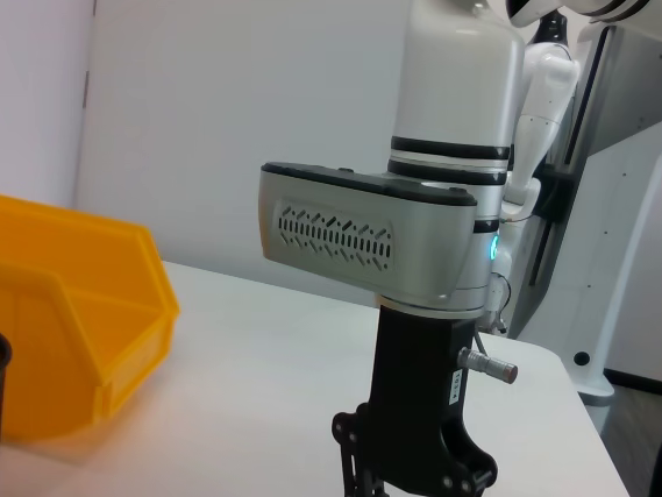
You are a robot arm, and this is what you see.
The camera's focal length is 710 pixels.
Measured from the camera, the spot at (213, 148) is 0.878 m away.
From the lens, the spot at (620, 250) is about 2.041 m away.
The distance between the lens and the spot at (582, 468) is 0.563 m.
The straight-line distance between the spot at (646, 87) and the spot at (262, 349) is 1.639 m.
The spot at (620, 250) and the spot at (189, 338) are 1.685 m apart.
The spot at (189, 338) sits 0.652 m from the camera.
Seen from the camera, the spot at (262, 349) lies at a depth of 0.658 m.
